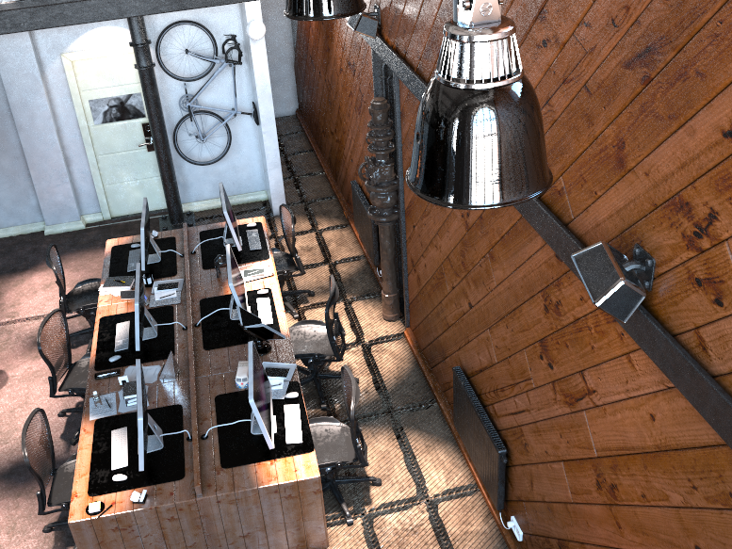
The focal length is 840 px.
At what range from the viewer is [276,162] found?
10533 millimetres

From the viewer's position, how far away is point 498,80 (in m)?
2.34

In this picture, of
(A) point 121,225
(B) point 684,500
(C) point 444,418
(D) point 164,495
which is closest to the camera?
(B) point 684,500

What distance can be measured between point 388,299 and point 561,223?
4.37 metres

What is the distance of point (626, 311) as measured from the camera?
3525mm

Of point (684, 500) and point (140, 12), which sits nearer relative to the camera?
point (684, 500)

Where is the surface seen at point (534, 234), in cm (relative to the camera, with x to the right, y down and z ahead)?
(94, -23, 471)

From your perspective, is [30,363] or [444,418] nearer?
[444,418]

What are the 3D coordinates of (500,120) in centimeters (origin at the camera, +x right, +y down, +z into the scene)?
(38, -43, 235)

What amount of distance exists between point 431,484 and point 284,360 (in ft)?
5.17

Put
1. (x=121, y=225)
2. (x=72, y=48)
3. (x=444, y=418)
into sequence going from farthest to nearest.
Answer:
(x=121, y=225) → (x=72, y=48) → (x=444, y=418)

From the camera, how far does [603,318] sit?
13.3 feet

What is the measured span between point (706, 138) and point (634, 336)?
3.31ft

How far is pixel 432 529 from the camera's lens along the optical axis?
6.31 metres

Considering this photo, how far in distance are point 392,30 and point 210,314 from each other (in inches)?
118

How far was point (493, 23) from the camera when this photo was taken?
91.9 inches

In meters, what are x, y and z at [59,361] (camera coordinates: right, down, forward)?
(-2.73, 0.77, 7.36)

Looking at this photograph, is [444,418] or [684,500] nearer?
[684,500]

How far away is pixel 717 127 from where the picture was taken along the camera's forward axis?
2910 mm

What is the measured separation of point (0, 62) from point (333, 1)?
6892 mm

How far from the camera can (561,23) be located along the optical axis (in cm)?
392

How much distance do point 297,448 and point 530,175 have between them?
4.06 m

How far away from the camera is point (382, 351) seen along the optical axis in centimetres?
825
